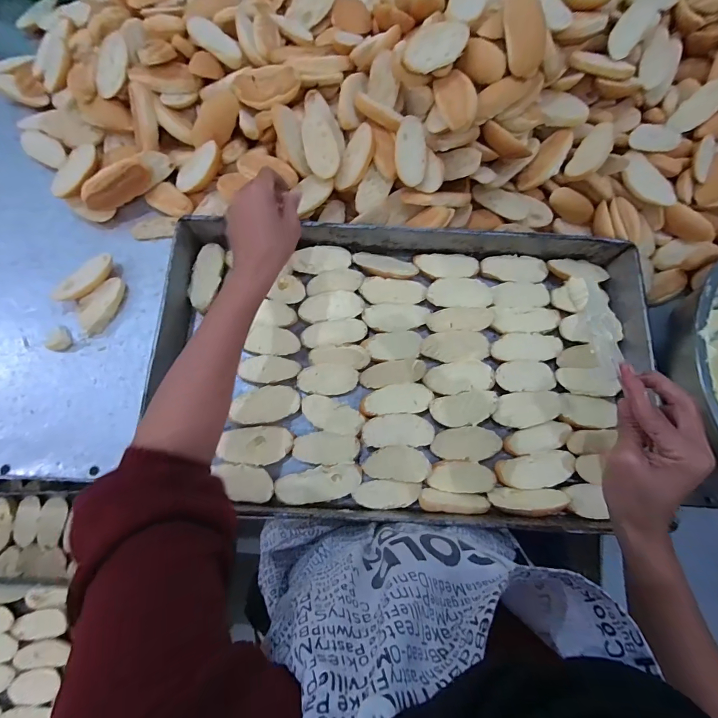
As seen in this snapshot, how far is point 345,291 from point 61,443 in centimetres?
41.5

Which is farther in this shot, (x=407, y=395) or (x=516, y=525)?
(x=407, y=395)

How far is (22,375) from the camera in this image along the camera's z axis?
0.491m

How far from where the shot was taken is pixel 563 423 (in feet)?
1.568

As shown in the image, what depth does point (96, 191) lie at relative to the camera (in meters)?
0.509

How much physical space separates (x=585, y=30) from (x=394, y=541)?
68.0cm

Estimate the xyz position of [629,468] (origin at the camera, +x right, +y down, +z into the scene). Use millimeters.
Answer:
(224, 91, 304)

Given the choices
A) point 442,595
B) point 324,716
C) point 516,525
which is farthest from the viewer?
point 516,525

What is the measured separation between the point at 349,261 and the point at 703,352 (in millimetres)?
420

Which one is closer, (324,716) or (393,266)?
(324,716)

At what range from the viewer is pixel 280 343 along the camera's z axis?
494mm

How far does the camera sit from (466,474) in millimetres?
455

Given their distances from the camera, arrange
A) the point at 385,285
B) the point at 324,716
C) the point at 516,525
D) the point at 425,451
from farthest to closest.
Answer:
the point at 385,285, the point at 425,451, the point at 516,525, the point at 324,716

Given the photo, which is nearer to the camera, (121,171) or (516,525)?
(516,525)

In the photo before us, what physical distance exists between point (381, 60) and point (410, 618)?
601 mm

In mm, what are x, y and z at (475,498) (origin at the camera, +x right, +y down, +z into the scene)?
(144, 173, 452)

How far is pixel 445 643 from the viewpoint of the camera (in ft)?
0.731

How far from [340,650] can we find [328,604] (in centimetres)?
3.3

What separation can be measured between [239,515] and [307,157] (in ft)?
1.476

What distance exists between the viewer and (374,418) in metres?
0.464

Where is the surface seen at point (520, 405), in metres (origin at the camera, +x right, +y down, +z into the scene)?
(0.211, 0.060, 0.479)

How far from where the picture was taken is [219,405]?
0.345 meters

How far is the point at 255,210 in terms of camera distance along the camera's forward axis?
37.1 cm
